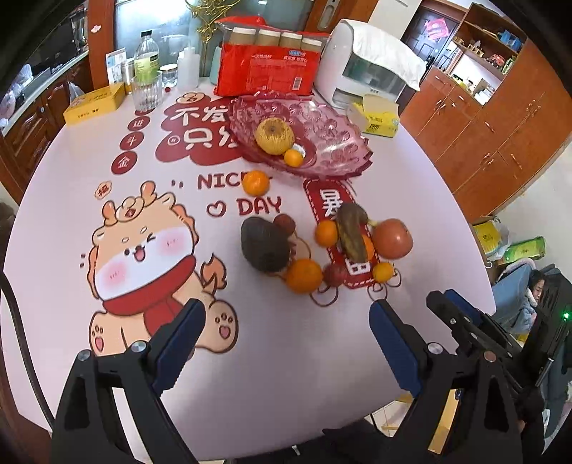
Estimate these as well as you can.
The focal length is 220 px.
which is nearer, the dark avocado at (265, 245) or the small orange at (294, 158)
dark avocado
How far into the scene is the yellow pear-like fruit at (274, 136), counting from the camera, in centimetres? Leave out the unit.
34.1
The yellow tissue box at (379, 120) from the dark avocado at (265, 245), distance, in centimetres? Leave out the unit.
51.5
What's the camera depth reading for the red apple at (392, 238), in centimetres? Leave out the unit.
31.0
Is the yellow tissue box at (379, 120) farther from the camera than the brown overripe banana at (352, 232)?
yep
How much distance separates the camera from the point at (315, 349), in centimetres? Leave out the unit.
25.3
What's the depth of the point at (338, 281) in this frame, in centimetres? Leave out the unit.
28.2
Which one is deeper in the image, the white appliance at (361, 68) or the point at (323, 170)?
white appliance at (361, 68)
